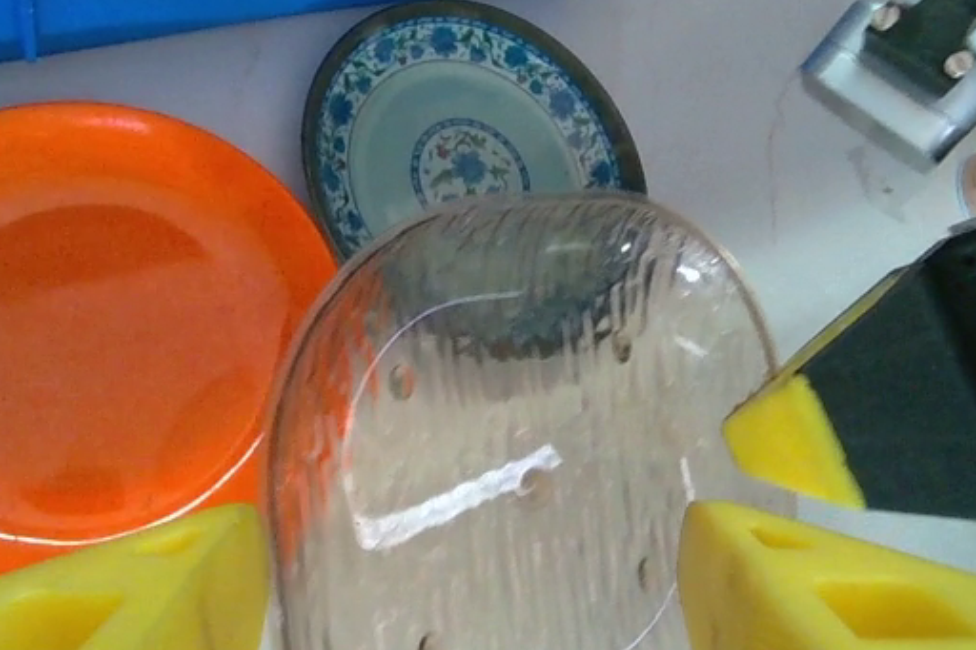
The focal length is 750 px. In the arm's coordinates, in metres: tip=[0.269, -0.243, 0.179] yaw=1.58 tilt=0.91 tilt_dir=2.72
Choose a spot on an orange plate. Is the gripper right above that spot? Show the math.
Orange plate: at (84, 283)
Spot straight below the gripper: (230, 542)
Error right in the image ≈ -0.050 m
Error up in the image ≈ 0.074 m
Image right, in the arm's axes = (cos(yaw), sin(yaw)) = (cos(1.58), sin(1.58)) = (-0.009, 1.000)
Image up, in the arm's axes = (-sin(yaw), cos(yaw)) = (-1.000, -0.009)
Move = error right · image right + error up · image up = -0.050 · (-0.009, 1.000) + 0.074 · (-1.000, -0.009) = (-0.074, -0.051) m
Target = tip + move = (0.269, -0.243) + (-0.074, -0.051) = (0.195, -0.294) m
Length of the move = √((-0.074)² + (-0.051)²) = 0.090 m
Lined up (within 0.02 m)? 0.090 ≥ 0.02, so no
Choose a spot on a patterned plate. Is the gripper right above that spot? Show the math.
Patterned plate: at (445, 101)
Spot straight below the gripper: (230, 542)
Error right in the image ≈ 0.070 m
Error up in the image ≈ 0.169 m
Image right, in the arm's axes = (cos(yaw), sin(yaw)) = (cos(1.58), sin(1.58)) = (-0.009, 1.000)
Image up, in the arm's axes = (-sin(yaw), cos(yaw)) = (-1.000, -0.009)
Move = error right · image right + error up · image up = 0.070 · (-0.009, 1.000) + 0.169 · (-1.000, -0.009) = (-0.170, 0.068) m
Target = tip + move = (0.269, -0.243) + (-0.170, 0.068) = (0.099, -0.175) m
Length of the move = √((-0.170)² + 0.068²) = 0.183 m
Lined up (within 0.02 m)? 0.183 ≥ 0.02, so no
